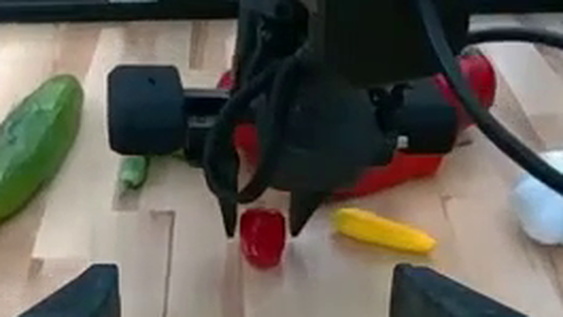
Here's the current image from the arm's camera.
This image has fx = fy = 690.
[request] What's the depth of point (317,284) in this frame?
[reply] 16.1 inches
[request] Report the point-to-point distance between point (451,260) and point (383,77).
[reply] 7.9 inches
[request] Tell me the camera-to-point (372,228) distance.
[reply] 17.0 inches
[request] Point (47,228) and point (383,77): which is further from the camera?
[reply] Point (47,228)
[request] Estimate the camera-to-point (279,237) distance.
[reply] 16.3 inches
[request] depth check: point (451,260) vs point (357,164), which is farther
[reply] Point (451,260)
